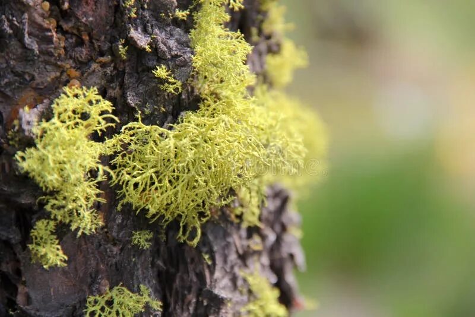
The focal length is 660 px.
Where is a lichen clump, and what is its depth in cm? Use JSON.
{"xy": [69, 164], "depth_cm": 28.7}
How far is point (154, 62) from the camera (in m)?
0.314
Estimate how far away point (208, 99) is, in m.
0.326
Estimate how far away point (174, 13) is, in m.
0.317
